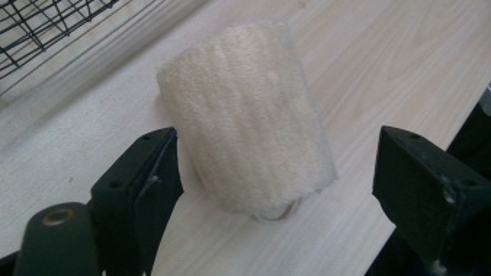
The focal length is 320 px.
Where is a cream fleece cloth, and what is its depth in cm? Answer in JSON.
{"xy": [237, 100], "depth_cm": 12.4}
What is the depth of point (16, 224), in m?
0.143
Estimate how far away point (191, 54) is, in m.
0.124
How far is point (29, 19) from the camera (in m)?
0.156
